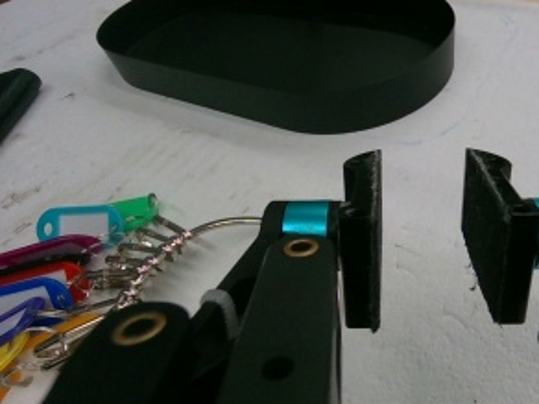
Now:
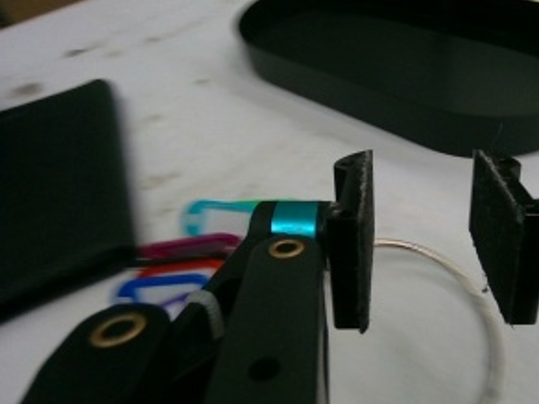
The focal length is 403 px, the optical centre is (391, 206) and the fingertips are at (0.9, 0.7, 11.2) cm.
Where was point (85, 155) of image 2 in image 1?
out of view
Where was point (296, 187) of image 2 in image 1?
[163, 184]
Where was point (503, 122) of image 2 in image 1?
[366, 98]
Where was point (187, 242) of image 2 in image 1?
[36, 248]
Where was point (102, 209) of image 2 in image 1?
out of view
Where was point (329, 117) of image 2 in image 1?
[198, 114]
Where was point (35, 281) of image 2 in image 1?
out of view
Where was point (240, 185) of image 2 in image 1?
[107, 189]
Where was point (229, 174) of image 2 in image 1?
[96, 180]
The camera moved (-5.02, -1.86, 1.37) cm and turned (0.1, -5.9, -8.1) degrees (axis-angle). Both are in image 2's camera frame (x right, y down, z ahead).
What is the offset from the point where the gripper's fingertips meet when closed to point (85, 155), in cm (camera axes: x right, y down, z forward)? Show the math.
In image 1: out of view, so can't triangulate
Estimated depth ≈ 24.1 cm
Right of the camera ≈ -18.5 cm
Down from the camera ≈ -3.0 cm
From the fingertips = (right, down, depth) - fingertips = (-18.5, -3.0, 24.1) - (0.9, 0.7, 11.2) = (-19.4, -3.7, 12.9) cm
Would the fingertips close on that exact spot? no
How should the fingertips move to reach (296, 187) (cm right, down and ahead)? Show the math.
In image 1: (163, 184)
Lens distortion: small
With the camera's turn undone = (163, 184) rotated by (-0.1, 5.9, 8.1) degrees = (220, 158)
Parallax in x = 220 - 296 = -76 px
Pixels from centre = 220 - 391 = -171 px
Depth = (focal length * move right - pixels from centre * move ahead) / parallax = (403 * (-5.02) - (-171) * 1.37) / (-76) = (-2023.06 - (-234.27)) / (-76) = -1788.79 / (-76) = 23.5 cm
Right of the camera = (x - centre x) * depth / focal length = (296 - 391) * 23.5 / 403 = -5.5 cm
Down from the camera = (y - centre y) * depth / focal length = (187 - 206) * 23.5 / 403 = -1.1 cm
From the fingertips = (right, down, depth) - fingertips = (-5.5, -1.1, 23.5) - (0.9, 0.7, 11.2) = (-6.4, -1.8, 12.3) cm
Would the fingertips close on that exact spot? no
